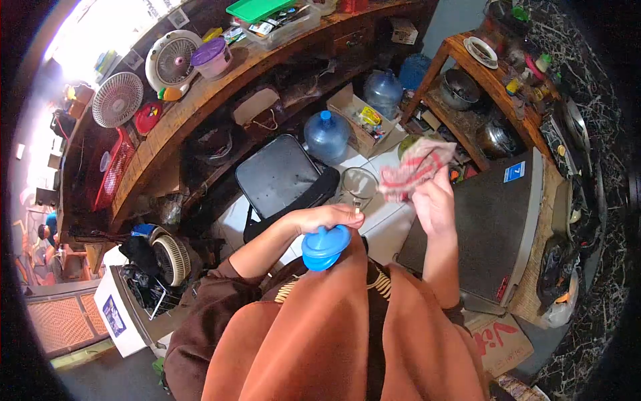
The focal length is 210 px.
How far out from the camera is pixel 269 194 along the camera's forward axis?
1046mm

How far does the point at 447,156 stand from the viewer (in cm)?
26.4

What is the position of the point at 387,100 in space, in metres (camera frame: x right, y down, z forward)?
(0.454, -0.791, 1.336)

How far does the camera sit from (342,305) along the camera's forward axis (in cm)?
19.8

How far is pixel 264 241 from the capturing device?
33.6 centimetres

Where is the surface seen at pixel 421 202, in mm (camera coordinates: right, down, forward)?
(146, -7, 291)

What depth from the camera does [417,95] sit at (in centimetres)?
110.3

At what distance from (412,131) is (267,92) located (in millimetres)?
1135

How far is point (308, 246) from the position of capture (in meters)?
0.321

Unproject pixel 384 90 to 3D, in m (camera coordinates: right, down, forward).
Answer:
(0.419, -0.831, 1.263)

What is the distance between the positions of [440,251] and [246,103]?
4.805 ft

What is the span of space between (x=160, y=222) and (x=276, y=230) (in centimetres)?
110.1

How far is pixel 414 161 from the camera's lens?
27.3 centimetres

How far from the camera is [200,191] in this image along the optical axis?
40.03 inches

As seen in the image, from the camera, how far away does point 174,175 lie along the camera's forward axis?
0.850m
